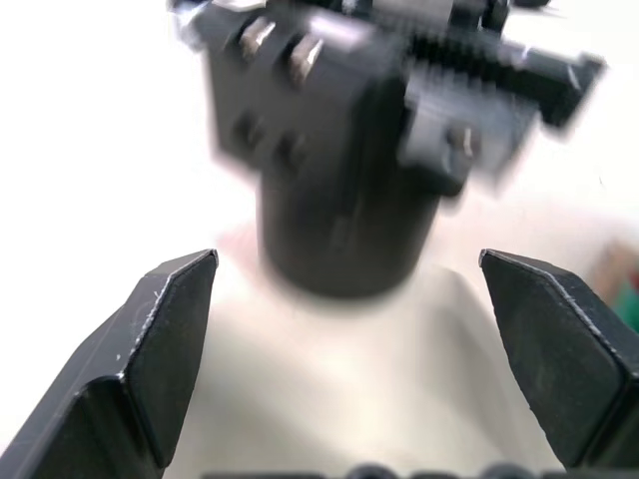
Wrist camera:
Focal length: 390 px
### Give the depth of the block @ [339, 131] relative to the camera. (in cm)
6.3 centimeters

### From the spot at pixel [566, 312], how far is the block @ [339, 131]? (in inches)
1.9 inches

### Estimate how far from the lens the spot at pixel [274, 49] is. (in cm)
6.3 centimeters

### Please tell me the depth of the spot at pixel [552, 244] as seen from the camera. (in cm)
12.5 centimeters

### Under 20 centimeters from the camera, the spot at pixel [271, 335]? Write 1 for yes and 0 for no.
1

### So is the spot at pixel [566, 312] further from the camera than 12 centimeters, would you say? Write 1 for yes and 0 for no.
0

